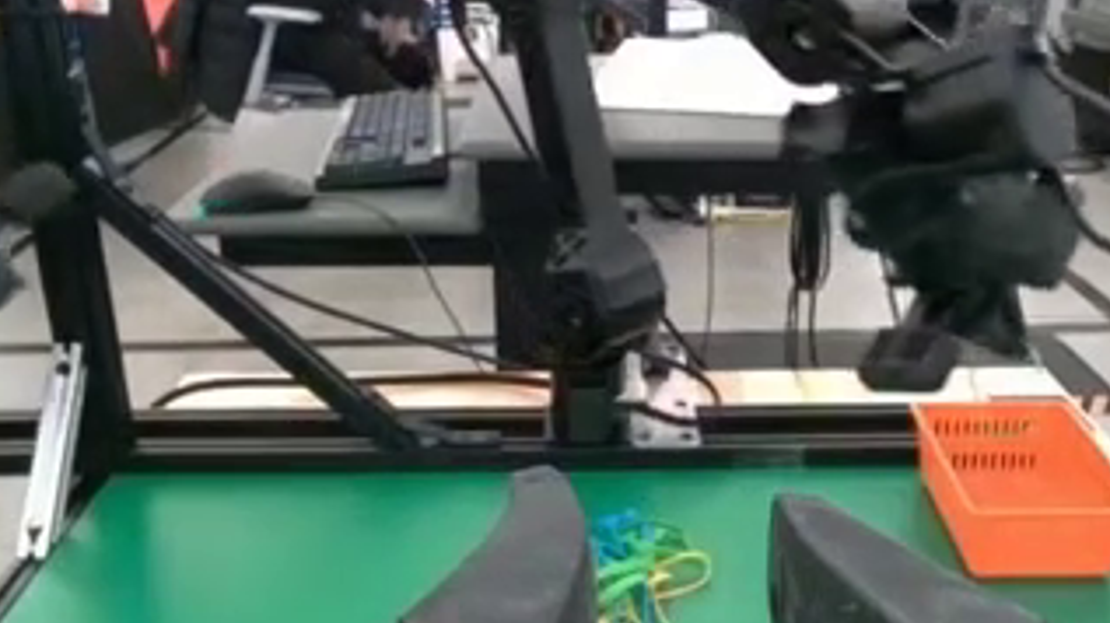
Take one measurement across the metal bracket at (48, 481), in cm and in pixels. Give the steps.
Real size ≈ 14.8 cm
Opposite edges: (35, 556), (74, 343)
Size in pixels = sqrt((74 - 35)^2 + (556 - 343)^2) = 217 px
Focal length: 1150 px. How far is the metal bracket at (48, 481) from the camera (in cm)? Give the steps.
Distance = focal length * real size / size in pixels = 1150 * 14.8 / 217 = 78.4 cm
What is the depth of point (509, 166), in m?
1.14
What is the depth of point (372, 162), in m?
1.30
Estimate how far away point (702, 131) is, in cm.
123.4
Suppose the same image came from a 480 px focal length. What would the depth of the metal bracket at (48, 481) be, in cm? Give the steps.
Distance = focal length * real size / size in pixels = 480 * 14.8 / 217 = 32.7 cm
